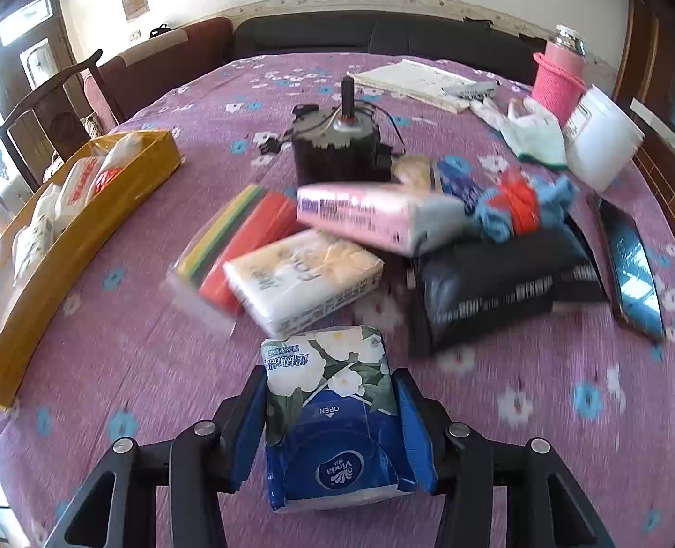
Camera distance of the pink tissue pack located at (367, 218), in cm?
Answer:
12.2 centimetres
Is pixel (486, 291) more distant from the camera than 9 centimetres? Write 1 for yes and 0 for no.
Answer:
1
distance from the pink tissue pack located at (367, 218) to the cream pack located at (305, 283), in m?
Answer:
0.039 metres
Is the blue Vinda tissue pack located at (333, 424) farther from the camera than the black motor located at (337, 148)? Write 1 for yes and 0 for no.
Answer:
0
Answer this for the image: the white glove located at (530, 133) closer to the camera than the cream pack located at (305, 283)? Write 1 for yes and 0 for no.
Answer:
0
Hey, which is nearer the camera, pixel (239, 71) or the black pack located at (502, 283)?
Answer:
the black pack located at (502, 283)
